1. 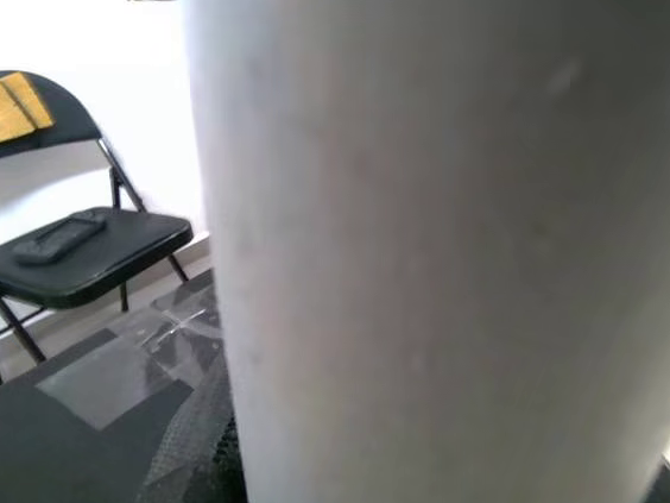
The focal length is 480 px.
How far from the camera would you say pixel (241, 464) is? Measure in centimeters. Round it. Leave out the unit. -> 7
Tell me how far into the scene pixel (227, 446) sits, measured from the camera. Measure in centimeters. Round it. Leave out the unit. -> 6
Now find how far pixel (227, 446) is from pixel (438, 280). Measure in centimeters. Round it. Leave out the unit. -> 4
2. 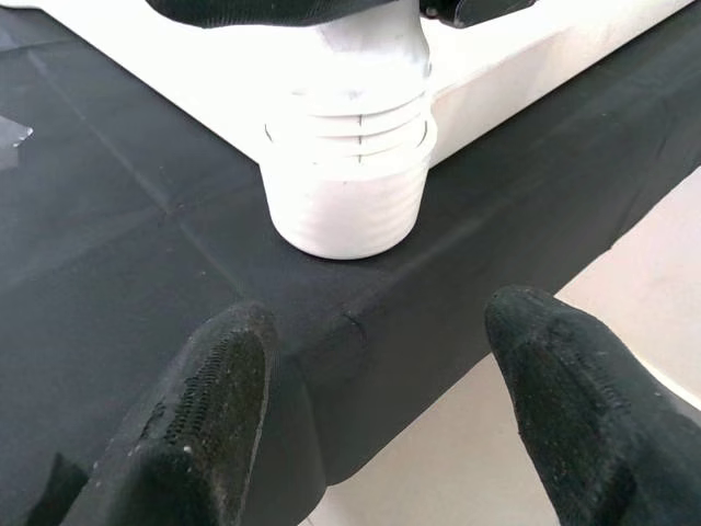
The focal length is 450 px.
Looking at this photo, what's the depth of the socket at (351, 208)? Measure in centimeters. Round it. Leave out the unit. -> 16
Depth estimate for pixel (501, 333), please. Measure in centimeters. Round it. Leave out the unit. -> 9
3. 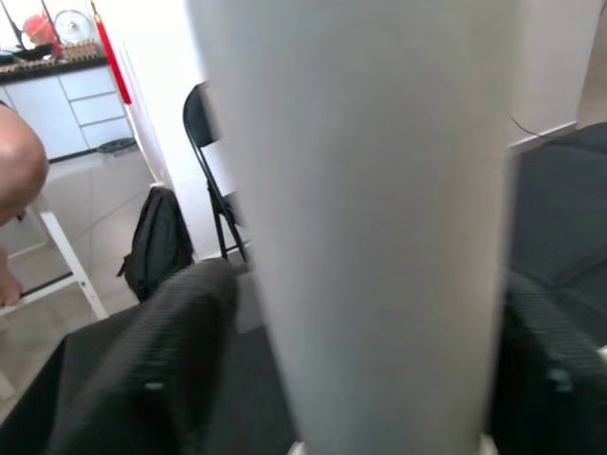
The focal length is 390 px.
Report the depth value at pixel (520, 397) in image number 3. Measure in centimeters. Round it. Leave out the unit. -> 6
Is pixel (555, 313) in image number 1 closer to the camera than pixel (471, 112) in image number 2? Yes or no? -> yes
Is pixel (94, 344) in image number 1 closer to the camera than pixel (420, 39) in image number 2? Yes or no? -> no
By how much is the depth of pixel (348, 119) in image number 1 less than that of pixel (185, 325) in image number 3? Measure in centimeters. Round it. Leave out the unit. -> 2
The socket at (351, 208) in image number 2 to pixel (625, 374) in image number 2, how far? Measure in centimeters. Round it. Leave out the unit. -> 11
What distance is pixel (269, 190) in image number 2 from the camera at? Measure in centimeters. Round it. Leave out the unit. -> 17
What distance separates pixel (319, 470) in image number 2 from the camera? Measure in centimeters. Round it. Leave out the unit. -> 18
